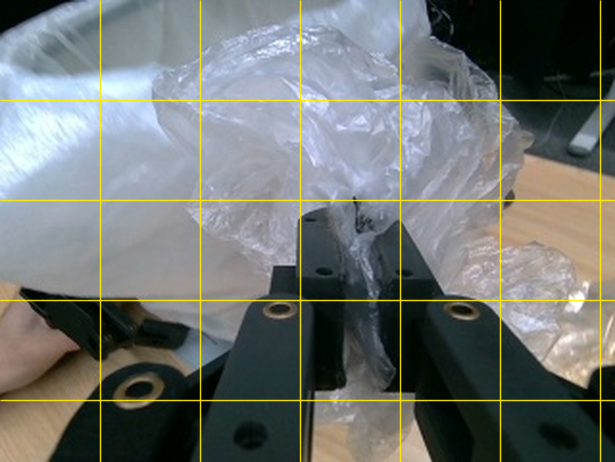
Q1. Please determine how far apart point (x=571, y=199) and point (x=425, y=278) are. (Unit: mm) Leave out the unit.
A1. 420

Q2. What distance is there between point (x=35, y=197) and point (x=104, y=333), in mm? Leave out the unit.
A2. 168

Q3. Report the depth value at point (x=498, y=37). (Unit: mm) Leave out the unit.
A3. 1603

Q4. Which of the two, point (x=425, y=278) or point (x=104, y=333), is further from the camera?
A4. point (x=104, y=333)

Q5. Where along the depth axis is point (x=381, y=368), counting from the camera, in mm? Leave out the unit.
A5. 82

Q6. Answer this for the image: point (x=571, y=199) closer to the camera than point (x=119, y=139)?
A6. Nope

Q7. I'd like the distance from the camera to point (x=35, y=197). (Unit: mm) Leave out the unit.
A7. 164

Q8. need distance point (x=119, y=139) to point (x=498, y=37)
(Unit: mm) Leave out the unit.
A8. 1798

